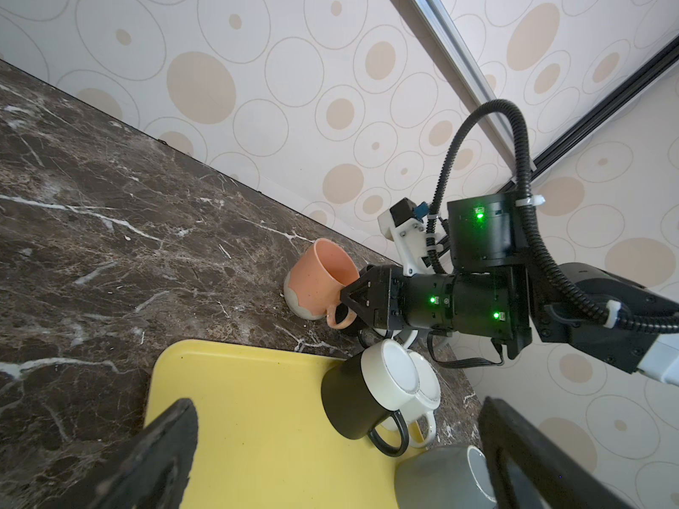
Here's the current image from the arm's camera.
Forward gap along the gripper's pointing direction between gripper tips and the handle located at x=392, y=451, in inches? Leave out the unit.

5.9

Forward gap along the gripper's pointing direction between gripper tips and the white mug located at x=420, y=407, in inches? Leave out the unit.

7.6

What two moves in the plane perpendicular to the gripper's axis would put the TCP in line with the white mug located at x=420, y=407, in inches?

right: 4.4, then down: 10.0

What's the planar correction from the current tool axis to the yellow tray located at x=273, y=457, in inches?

left: 2.5, then down: 8.2

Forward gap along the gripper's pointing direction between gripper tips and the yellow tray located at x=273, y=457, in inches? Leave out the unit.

4.3

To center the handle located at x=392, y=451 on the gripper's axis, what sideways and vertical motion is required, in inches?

right: 2.7, then down: 10.7

